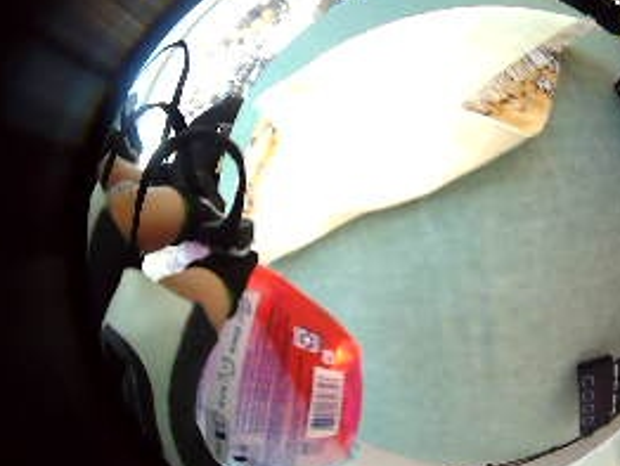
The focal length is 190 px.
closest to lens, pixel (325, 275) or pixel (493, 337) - Pixel (493, 337)
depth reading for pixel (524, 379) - 2.0 inches
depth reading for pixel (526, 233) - 2.7 inches
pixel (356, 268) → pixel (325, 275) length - 1.4 inches
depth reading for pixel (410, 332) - 4.9 inches
